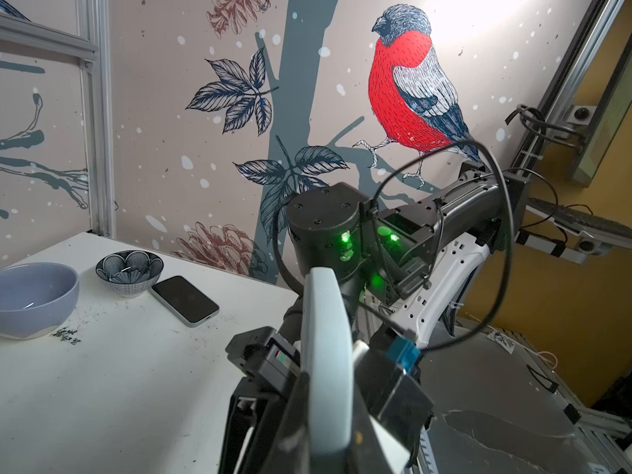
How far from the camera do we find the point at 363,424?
0.227 feet

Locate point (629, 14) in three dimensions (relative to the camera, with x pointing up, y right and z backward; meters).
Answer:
(0.419, 0.633, -0.506)

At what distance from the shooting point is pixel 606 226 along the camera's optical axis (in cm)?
54.2

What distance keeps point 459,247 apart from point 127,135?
2.592ft

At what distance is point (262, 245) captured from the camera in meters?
0.761

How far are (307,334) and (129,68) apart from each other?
789 millimetres

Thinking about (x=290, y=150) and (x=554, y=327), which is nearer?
(x=290, y=150)

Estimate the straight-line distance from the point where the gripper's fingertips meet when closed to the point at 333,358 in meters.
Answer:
0.031

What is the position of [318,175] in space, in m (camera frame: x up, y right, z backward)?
(0.145, 0.009, -0.664)

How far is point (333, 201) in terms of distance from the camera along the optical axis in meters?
0.217

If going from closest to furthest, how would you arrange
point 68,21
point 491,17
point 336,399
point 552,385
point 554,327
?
point 336,399 < point 491,17 < point 68,21 < point 552,385 < point 554,327

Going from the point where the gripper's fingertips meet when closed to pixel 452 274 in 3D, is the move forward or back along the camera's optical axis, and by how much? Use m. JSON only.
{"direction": "forward", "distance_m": 0.324}

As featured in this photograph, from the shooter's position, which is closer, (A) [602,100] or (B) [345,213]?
(B) [345,213]

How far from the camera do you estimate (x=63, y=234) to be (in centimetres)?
68.0

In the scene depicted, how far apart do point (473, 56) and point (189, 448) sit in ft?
2.696

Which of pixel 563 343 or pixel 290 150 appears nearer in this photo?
pixel 290 150

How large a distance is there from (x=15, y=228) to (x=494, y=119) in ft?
3.481

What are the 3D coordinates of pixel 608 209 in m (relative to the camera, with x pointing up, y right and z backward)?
(0.069, 0.787, -0.689)

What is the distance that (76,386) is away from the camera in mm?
407

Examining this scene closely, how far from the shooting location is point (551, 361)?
777 mm

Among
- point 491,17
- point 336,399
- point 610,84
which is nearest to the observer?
point 336,399

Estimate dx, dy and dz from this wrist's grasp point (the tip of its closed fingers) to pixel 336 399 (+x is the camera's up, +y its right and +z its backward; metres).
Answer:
(0.012, 0.003, 0.029)

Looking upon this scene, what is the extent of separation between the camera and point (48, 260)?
600 mm

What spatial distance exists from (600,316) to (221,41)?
1.303m

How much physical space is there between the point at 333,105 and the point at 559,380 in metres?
0.880

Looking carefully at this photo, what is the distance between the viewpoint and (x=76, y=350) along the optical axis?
0.450m

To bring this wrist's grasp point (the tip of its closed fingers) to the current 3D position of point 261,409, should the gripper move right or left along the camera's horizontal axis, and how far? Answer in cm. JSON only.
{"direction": "left", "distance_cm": 3.5}
